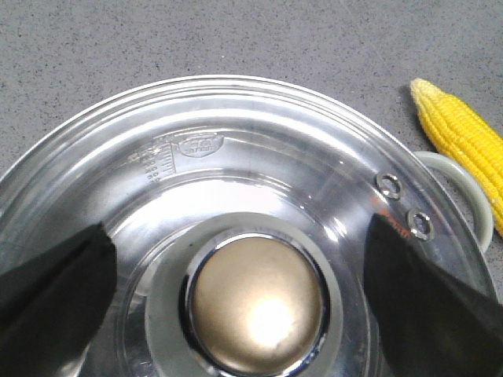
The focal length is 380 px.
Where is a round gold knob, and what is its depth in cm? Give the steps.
Position in the image: (257, 298)
Edges: (190, 305), (322, 305)
Size in pixels = 322 − 190 = 132 px
Actual size ≈ 3.9 cm
Depth = focal length × actual size / size in pixels = 380 × 3.9 / 132 = 11.2 cm
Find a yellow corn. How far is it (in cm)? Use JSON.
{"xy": [458, 133], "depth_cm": 34.3}
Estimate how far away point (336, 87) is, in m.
0.393
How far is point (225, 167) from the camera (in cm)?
23.3
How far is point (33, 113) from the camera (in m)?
0.340
